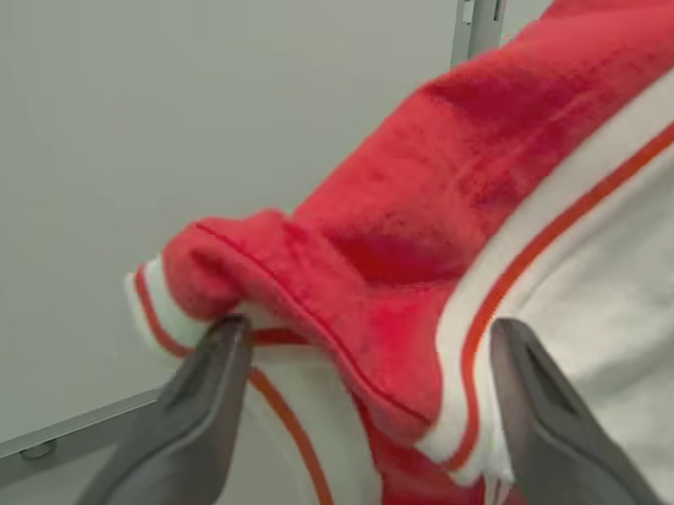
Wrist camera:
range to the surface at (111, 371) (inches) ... 26.2
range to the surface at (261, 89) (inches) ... 25.0
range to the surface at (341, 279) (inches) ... 4.1
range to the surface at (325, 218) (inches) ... 4.4
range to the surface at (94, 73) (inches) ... 21.2
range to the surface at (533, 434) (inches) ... 3.2
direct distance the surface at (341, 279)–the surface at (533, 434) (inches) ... 1.6
